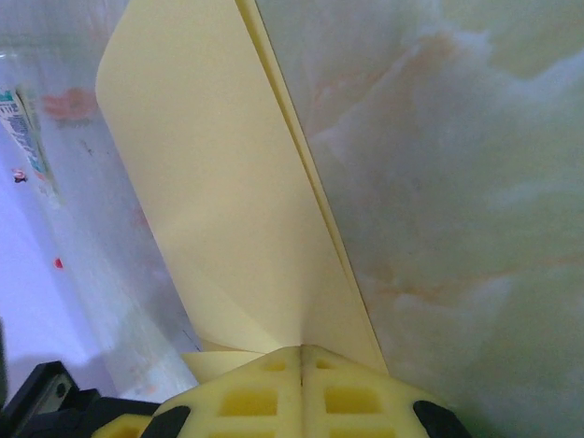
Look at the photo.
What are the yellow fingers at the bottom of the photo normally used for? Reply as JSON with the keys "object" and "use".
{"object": "gripper fingers", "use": "grasping and holding objects"}
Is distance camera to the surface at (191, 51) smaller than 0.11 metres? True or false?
true
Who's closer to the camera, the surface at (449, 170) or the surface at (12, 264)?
Between the surface at (449, 170) and the surface at (12, 264), the one that comes first in depth is the surface at (449, 170).
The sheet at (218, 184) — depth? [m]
Seen from the camera, the sheet at (218, 184) lies at a depth of 0.097 metres.
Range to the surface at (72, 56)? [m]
From the lens, the surface at (72, 56) is about 0.166 metres away.
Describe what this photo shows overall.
A gripper with two yellow fingers reaches in from the bottom edge, with its tips over some pale yellow, folded paper-like material. The material lies on a glossy, pale surface with a marble pattern. At the left are a strip of bluish-white background and a small printed item, partly cut off by the edge.
